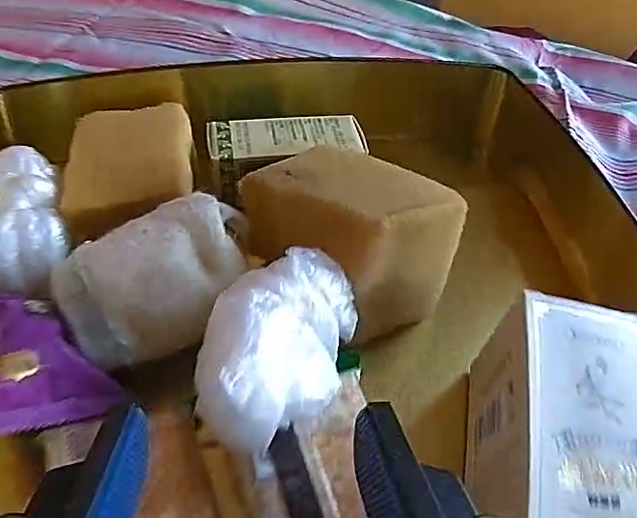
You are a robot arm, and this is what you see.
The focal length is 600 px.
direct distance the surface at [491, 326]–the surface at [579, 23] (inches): 31.4
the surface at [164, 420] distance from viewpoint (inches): 7.3
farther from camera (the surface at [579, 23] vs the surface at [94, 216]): surface at [579, 23]
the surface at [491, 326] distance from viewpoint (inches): 10.0
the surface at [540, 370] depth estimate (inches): 6.7
